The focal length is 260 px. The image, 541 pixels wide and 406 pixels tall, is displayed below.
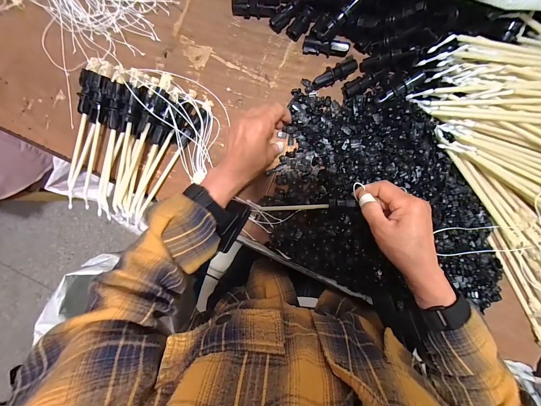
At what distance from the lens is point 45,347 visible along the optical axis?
0.738 ft

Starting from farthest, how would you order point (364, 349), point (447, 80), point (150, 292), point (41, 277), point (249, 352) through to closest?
point (41, 277)
point (447, 80)
point (150, 292)
point (364, 349)
point (249, 352)

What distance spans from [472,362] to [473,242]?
0.160 meters

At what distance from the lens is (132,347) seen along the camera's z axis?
22.2 centimetres

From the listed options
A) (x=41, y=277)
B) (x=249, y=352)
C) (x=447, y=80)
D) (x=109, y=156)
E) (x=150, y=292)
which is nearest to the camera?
(x=249, y=352)

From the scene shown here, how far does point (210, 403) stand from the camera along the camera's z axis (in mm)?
169

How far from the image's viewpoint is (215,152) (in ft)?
1.338

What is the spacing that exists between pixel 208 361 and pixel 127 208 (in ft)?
0.965

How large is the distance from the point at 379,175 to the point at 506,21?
8.78 inches

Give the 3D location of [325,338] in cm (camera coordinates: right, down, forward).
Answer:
(5.2, 12.8, 24.6)

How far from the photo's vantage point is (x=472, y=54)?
309mm

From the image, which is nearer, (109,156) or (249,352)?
(249,352)

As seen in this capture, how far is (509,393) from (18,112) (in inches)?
29.93

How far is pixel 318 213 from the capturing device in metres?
0.389

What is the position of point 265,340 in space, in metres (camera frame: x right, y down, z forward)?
(-0.004, 0.117, 0.222)

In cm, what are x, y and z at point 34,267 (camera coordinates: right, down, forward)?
(-103.4, 28.1, 113.9)

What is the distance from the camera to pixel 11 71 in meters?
0.437

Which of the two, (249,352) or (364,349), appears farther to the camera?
(364,349)

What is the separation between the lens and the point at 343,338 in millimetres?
251

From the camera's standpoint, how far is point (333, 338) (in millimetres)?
248

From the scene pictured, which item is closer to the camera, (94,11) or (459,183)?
(459,183)

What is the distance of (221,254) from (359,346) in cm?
39.5

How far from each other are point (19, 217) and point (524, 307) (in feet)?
5.531
